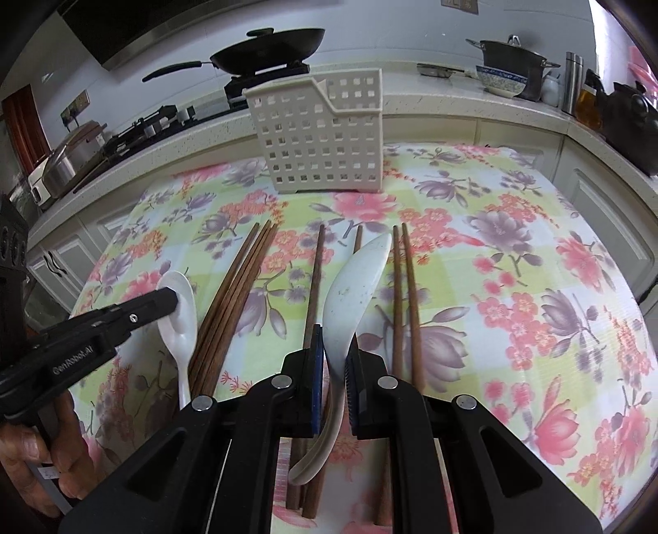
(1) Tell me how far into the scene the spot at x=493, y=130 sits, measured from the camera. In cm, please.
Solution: 39.0 centimeters
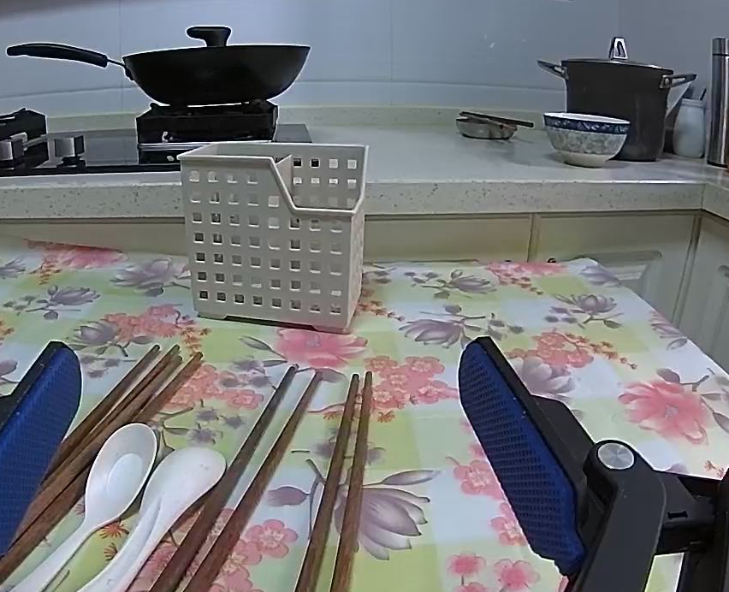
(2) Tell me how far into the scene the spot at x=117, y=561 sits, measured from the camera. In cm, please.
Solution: 20.9 centimeters
